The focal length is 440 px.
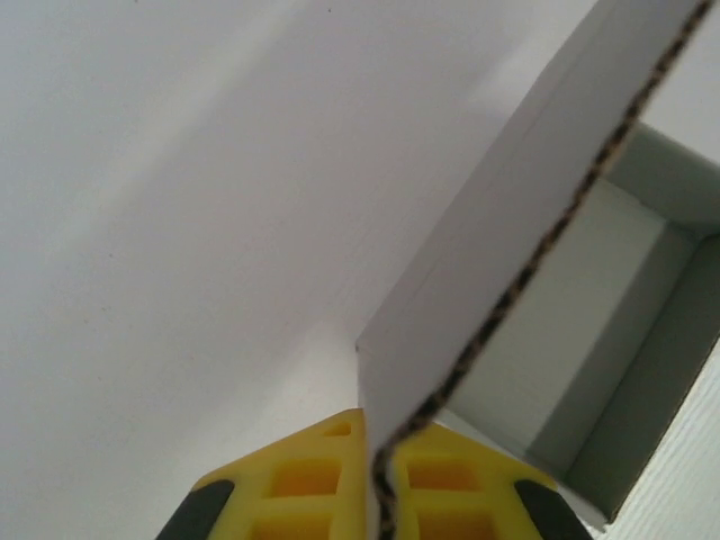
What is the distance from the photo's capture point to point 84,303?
21.3cm

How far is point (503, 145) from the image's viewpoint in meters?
0.23

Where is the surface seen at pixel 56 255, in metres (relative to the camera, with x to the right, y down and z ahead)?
(-0.150, -0.007, 0.218)

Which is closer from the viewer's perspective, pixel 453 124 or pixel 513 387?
pixel 513 387

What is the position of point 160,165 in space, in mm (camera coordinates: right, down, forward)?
(-102, -54, 228)

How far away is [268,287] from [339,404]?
65 mm

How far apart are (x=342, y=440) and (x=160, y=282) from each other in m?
0.17

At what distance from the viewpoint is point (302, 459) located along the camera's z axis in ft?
0.24

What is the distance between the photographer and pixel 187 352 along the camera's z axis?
0.683 ft

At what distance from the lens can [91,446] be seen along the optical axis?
0.655 feet

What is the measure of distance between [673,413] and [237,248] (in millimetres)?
201

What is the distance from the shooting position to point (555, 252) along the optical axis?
21.6 cm

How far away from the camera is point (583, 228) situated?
0.716ft

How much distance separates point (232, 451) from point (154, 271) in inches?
3.69

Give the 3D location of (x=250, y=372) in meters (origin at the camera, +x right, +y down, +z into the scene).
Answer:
(-0.050, 0.048, 0.206)

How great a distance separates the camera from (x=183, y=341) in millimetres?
209

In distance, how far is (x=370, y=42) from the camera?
9.53 inches

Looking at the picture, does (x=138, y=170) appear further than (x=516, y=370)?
Yes

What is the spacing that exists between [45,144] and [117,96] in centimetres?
4.5

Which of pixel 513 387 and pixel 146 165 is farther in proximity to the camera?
pixel 146 165
